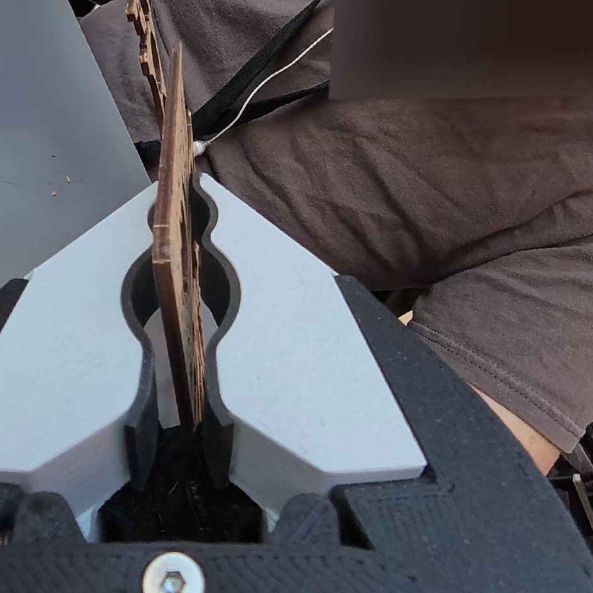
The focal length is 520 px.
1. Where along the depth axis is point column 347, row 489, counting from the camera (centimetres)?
6.9cm
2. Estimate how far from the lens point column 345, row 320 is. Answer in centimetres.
9.1cm
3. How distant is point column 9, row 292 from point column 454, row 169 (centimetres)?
29.1cm
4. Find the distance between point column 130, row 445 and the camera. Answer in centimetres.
7.2cm
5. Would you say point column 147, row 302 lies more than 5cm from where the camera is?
yep
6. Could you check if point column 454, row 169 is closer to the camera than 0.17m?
nope
